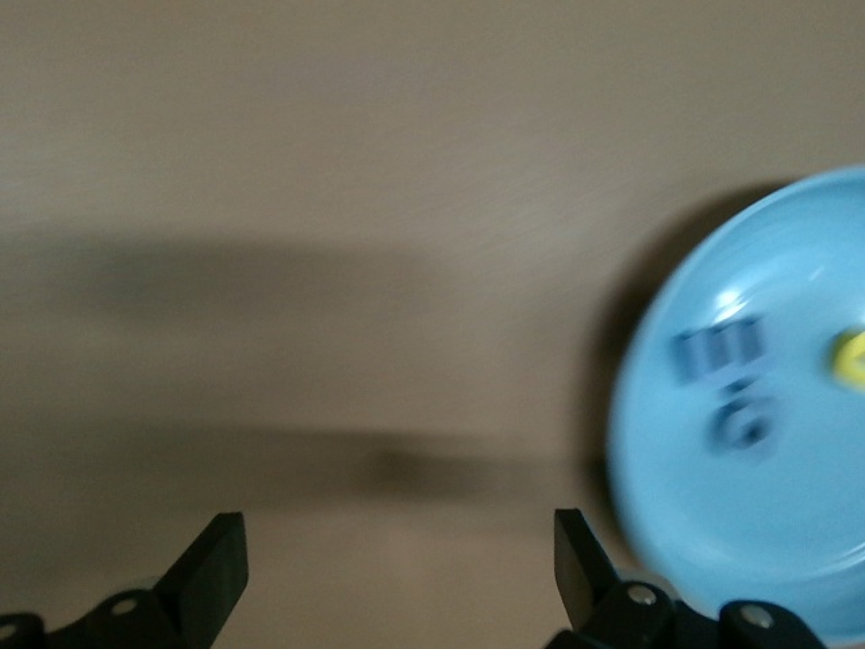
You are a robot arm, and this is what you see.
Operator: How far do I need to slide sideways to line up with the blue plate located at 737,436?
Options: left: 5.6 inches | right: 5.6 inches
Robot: right: 5.6 inches
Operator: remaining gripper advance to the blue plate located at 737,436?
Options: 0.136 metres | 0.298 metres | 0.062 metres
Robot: 0.062 metres
